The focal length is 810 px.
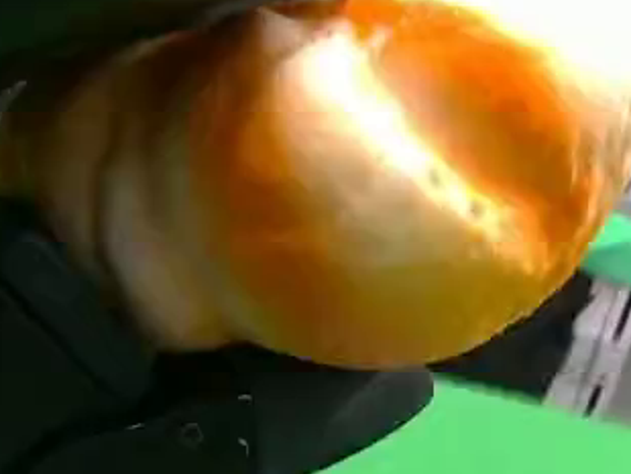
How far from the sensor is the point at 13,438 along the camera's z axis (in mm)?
88

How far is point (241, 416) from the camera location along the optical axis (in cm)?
9.6

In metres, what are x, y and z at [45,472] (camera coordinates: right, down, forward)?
(-0.028, 0.025, 0.089)

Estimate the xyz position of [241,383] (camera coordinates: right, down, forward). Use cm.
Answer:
(-0.8, 1.7, 9.6)

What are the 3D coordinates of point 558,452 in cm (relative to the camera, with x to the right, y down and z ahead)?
(14.3, 12.7, 47.2)

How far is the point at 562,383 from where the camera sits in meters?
1.103

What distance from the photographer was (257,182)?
0.080 metres

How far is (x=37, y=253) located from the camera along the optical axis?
0.084m

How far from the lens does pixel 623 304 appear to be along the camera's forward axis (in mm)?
1052

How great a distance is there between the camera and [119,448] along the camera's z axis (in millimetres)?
91

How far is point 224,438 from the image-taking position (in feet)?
0.313

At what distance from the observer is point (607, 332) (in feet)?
3.519
